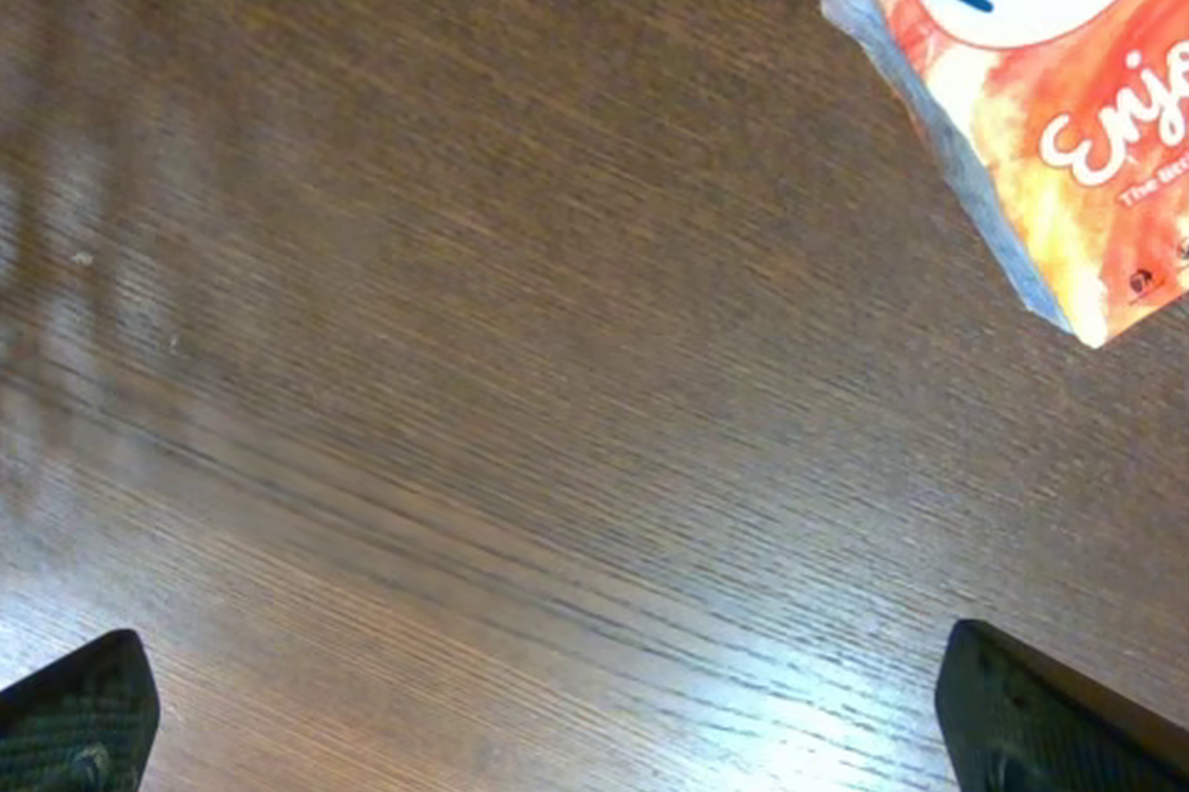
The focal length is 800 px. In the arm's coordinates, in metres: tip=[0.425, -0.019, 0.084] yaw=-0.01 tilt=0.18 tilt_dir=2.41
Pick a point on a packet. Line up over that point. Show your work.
Packet: at (1111, 75)
Going straight down, the gripper lands at: (604, 403)
Error right in the image: about 0.075 m
Error up in the image: about 0.070 m
Image right, in the arm's axes = (cos(yaw), sin(yaw)) = (cos(-0.01), sin(-0.01)) = (1.000, -0.010)
Image up, in the arm's axes = (-sin(yaw), cos(yaw)) = (0.010, 1.000)
Move = error right * image right + error up * image up = 0.075 * (1.000, -0.010) + 0.070 * (0.010, 1.000) = (0.076, 0.069) m
New position = tip + move = (0.425, -0.019) + (0.076, 0.069) = (0.501, 0.050) m
Length of the move = sqrt(0.076^2 + 0.069^2) = 0.103 m
Lined up already (within 0.02 m)? 0.103 >= 0.02, so no
